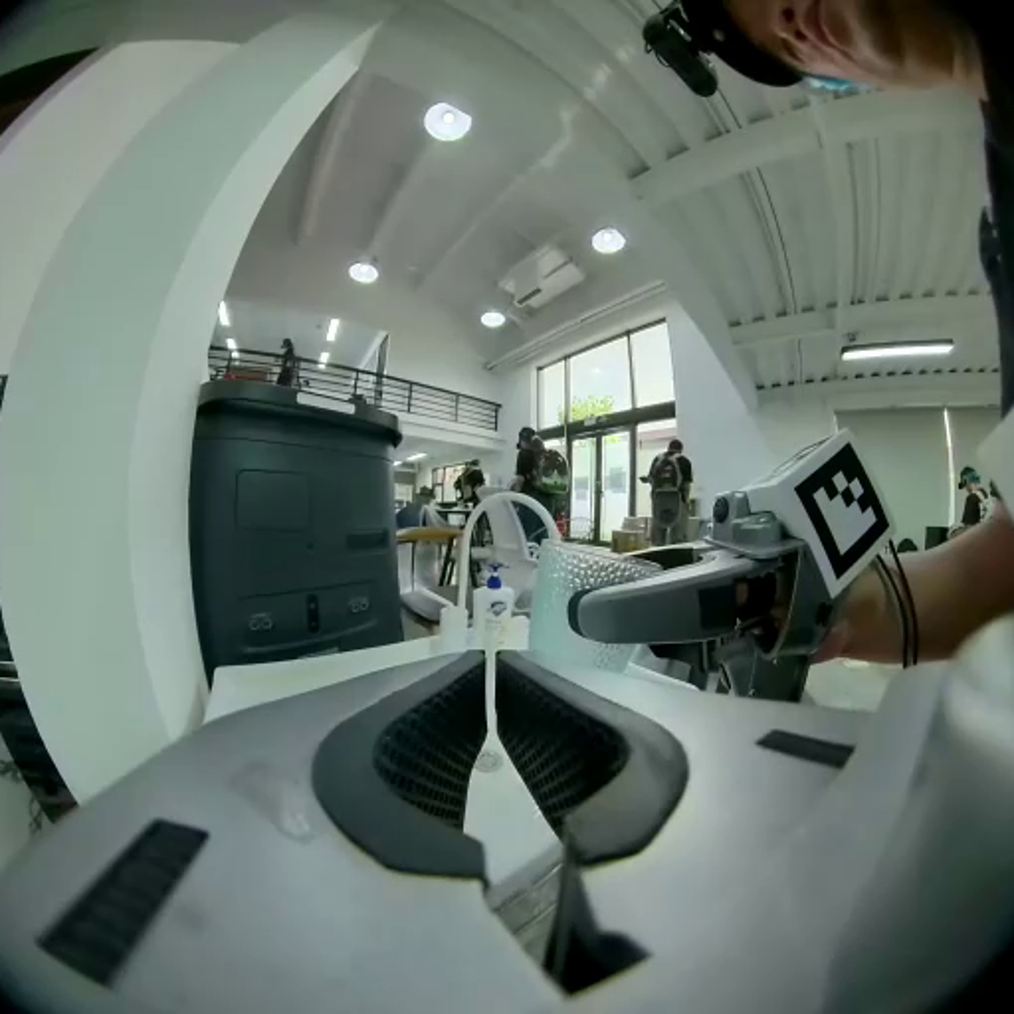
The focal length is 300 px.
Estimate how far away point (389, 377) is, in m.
5.500
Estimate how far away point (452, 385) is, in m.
6.209
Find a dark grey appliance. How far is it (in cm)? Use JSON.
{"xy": [294, 551], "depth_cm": 56.2}
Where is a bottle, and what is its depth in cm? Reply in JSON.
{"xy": [492, 603], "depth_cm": 61.1}
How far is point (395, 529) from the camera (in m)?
0.803
